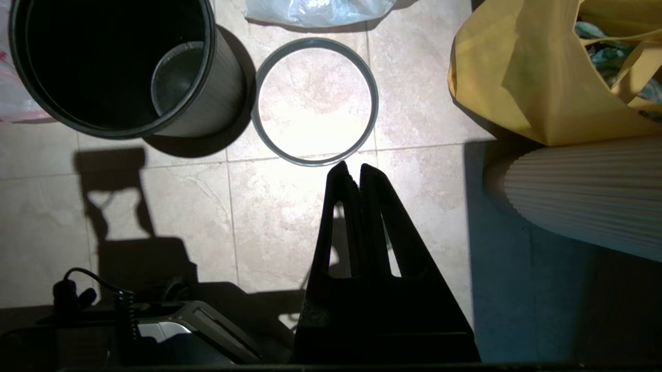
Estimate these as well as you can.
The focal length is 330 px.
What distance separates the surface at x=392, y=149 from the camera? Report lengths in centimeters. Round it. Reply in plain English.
Relative to the camera, the surface at x=392, y=149 sits at a depth of 68 cm.

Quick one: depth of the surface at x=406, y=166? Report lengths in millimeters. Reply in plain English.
The surface at x=406, y=166 sits 679 mm from the camera.

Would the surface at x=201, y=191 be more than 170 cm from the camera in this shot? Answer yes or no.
no

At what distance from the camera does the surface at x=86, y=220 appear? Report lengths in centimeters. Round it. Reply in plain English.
Looking through the camera, the surface at x=86, y=220 is about 69 cm away.

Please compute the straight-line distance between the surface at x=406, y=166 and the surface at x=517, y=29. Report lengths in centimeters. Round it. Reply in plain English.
The distance of the surface at x=406, y=166 from the surface at x=517, y=29 is about 30 cm.

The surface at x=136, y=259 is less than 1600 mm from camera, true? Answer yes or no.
yes

